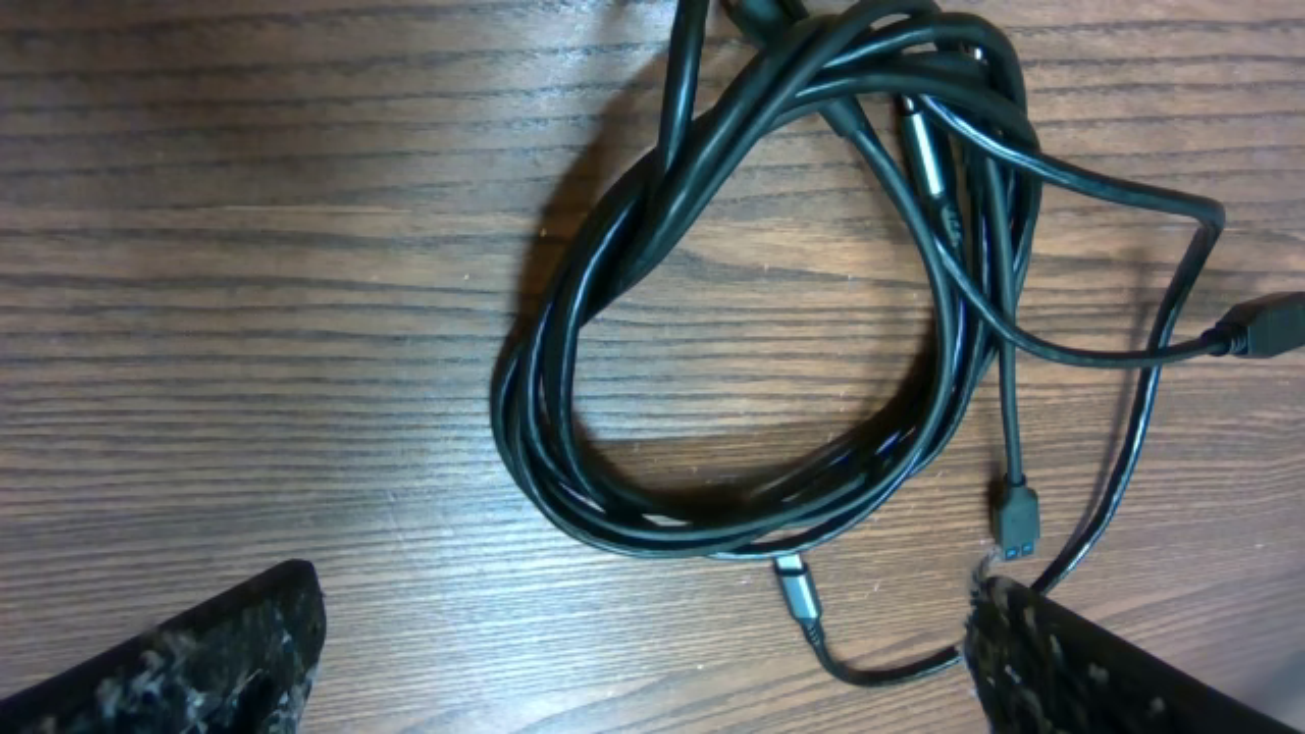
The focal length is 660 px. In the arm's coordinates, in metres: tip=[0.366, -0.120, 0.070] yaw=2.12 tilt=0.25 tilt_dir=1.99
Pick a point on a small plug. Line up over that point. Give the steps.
Small plug: at (1016, 527)
Spot straight below the gripper: (581, 390)
Gap right in the picture ~ 0.148 m
Gap up in the picture ~ -0.079 m
Picture right, in the arm's axes = (cos(yaw), sin(yaw)) = (cos(2.12), sin(2.12)) = (-0.522, 0.853)
Picture up, in the arm's axes = (-sin(yaw), cos(yaw)) = (-0.853, -0.522)
Move = gap right * picture right + gap up * picture up = 0.148 * (-0.522, 0.853) + (-0.079) * (-0.853, -0.522) = (-0.010, 0.167) m
Goal = tip + move = (0.366, -0.120) + (-0.010, 0.167) = (0.356, 0.047) m
Distance to move = sqrt((-0.010)**2 + 0.167**2) = 0.167 m
Lined up already (within 0.02 m)? 0.167 >= 0.02, so no
